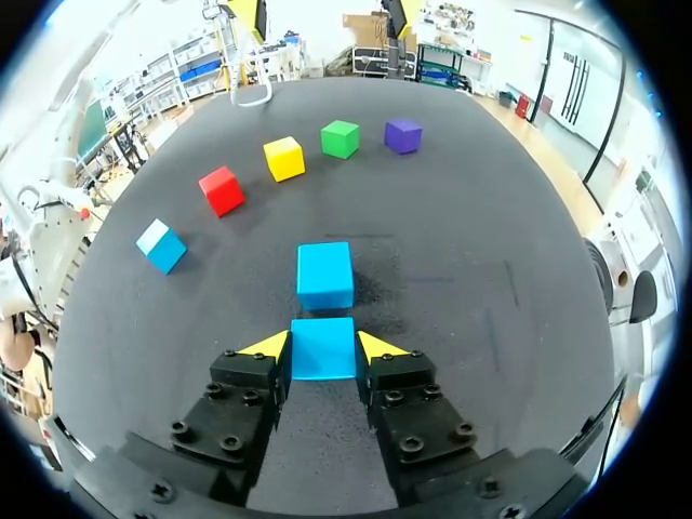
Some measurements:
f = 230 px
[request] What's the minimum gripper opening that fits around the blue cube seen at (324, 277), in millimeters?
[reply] Roughly 30 mm.
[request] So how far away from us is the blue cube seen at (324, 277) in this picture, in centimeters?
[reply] Roughly 12.1 cm.
